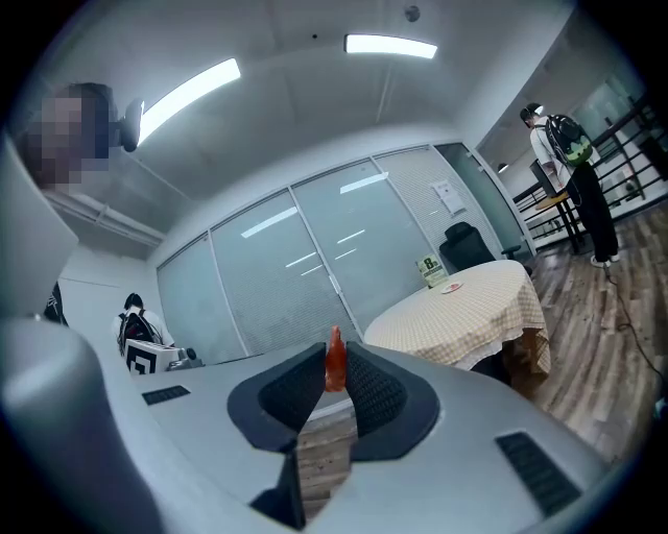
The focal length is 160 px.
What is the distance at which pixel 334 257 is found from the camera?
4.947 feet

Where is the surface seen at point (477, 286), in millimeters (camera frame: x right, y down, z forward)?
(727, 102, 646)

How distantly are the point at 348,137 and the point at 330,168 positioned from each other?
0.687m

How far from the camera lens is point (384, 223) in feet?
5.180

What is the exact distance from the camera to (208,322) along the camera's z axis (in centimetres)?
137.0

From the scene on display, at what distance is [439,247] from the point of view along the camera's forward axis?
1500 mm

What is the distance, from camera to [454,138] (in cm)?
188.1

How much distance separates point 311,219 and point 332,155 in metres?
0.943

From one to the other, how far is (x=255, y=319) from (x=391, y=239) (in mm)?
1575

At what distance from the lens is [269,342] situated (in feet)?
4.430

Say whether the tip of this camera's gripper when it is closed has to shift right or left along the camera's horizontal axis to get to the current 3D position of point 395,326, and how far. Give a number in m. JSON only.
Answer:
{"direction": "right", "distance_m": 0.337}

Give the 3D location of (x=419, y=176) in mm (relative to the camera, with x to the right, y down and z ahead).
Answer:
(1058, -1140, 1711)

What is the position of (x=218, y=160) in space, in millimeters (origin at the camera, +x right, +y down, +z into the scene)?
(-1629, -1485, 1650)

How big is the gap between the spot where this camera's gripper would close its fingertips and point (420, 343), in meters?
0.570

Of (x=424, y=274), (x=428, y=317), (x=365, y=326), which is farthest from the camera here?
(x=365, y=326)

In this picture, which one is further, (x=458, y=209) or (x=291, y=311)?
(x=458, y=209)

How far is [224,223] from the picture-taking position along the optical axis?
157.5 centimetres

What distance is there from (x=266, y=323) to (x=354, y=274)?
0.959 metres

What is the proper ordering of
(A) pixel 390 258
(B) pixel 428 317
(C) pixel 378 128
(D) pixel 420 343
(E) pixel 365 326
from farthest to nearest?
(C) pixel 378 128 → (A) pixel 390 258 → (E) pixel 365 326 → (B) pixel 428 317 → (D) pixel 420 343

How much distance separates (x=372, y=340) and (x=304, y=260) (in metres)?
0.980

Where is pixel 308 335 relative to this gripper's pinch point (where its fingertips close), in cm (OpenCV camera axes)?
(-24.2, 57.9, 126.1)

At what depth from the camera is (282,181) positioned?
5.464 feet

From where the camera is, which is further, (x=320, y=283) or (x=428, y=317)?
(x=320, y=283)

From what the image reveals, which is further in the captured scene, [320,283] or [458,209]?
[458,209]

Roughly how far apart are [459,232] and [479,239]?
25.4 cm

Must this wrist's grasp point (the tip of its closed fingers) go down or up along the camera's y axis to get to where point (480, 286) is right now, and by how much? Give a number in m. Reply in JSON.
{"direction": "down", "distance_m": 0.047}

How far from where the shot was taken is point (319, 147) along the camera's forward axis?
1766 mm
